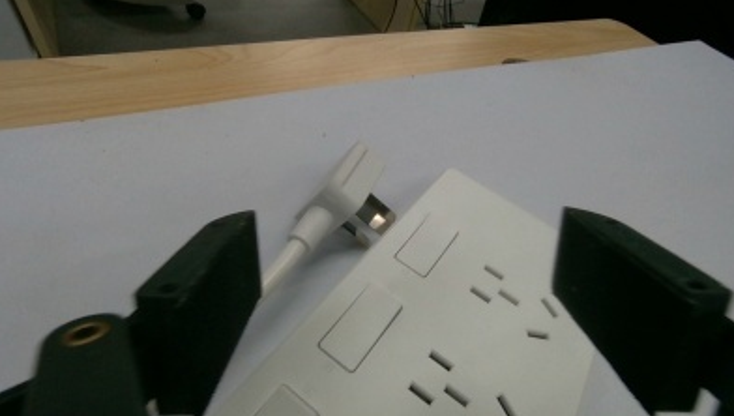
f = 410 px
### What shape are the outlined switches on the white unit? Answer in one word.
Rectangular

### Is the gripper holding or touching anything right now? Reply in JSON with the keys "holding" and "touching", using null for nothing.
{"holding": null, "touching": null}

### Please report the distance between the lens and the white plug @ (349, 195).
~15.7 cm.

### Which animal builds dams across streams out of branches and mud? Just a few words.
The beaver

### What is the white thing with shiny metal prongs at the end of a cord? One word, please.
Plug

